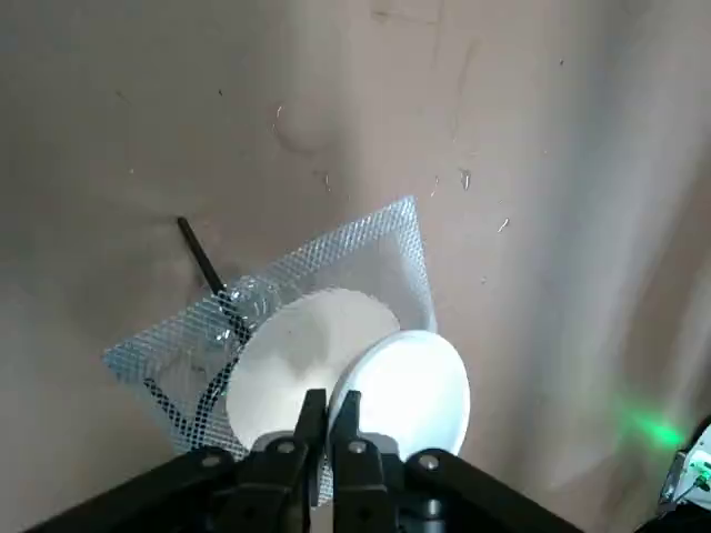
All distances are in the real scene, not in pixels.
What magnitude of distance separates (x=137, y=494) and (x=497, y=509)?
74 millimetres

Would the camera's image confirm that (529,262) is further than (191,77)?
Yes

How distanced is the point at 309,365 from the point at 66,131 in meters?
0.178

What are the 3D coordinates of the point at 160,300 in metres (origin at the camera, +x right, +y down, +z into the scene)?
(-0.123, 0.017, 0.267)

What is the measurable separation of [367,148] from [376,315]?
0.569 feet

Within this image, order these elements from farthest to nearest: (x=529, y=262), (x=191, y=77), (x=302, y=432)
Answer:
(x=529, y=262) → (x=191, y=77) → (x=302, y=432)

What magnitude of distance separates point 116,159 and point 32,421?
6.39 inches

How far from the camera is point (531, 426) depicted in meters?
0.552

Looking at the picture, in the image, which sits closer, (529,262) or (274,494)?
(274,494)

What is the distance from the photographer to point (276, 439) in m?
0.110

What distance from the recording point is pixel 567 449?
2.053ft

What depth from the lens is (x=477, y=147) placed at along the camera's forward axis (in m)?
0.359

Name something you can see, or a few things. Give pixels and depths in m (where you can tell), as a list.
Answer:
- small white crucible (409,390): 0.163 m
- wire gauze (367,251)

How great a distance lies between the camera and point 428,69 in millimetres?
312

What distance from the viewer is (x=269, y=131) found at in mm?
269

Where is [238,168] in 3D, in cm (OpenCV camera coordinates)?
(-7.4, -6.5, 26.7)

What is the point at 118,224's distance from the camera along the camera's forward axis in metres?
0.243

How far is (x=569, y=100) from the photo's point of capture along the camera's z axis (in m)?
0.398
